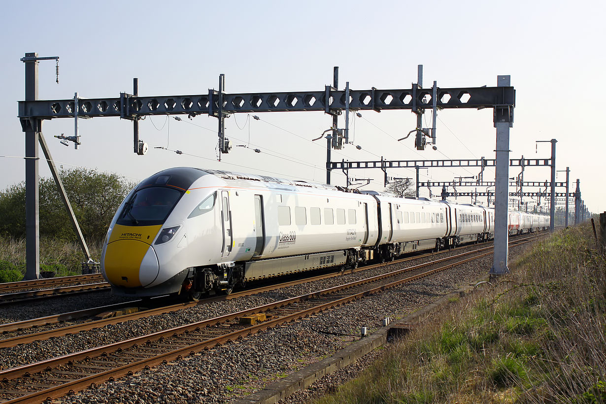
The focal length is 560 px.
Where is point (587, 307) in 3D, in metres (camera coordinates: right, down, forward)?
(3.36, 1.24, 6.60)

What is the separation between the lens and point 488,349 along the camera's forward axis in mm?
6523

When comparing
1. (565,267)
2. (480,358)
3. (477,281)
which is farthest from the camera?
(477,281)

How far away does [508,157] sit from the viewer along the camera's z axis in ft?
56.8

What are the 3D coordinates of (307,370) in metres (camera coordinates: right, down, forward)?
(0.06, 2.17, 7.18)

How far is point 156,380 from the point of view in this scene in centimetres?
650

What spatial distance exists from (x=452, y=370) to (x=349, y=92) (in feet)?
43.9

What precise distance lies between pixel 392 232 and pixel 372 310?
40.9ft

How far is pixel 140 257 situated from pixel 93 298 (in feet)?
11.1

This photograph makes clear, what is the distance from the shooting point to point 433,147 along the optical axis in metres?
20.5

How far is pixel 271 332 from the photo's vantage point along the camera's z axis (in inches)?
373

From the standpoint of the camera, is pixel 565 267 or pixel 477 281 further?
pixel 477 281

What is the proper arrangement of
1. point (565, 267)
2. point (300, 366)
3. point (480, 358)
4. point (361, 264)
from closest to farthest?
point (480, 358), point (300, 366), point (565, 267), point (361, 264)

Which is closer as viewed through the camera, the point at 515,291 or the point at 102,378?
the point at 102,378

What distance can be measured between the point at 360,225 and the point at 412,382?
51.0 feet

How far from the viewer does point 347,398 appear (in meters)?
5.72

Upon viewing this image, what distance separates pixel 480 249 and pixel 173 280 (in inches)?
1048

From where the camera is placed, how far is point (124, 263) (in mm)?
11250

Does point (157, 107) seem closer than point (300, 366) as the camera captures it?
No

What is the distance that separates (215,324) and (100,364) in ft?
9.52

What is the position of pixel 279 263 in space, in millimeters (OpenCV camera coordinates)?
(-674, 1730, 15734)

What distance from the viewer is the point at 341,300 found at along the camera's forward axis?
13062 millimetres

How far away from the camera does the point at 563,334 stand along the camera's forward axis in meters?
5.95
